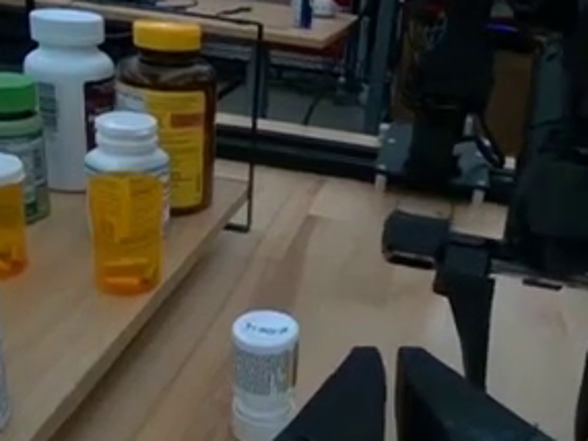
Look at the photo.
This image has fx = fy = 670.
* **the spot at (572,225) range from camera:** 29.7 cm
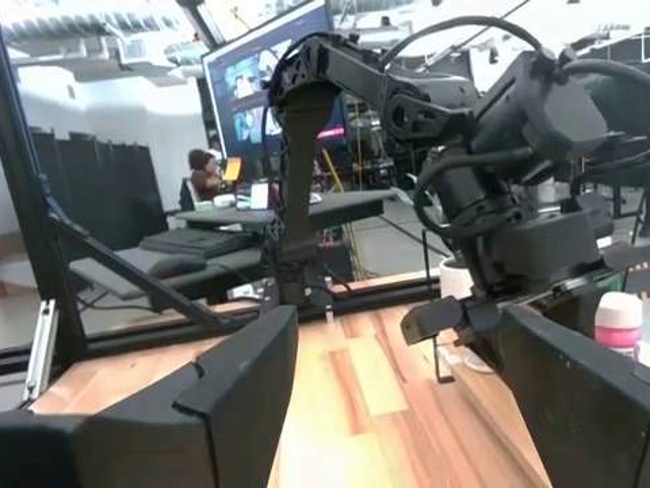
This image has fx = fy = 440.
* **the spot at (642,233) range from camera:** 346.3 cm
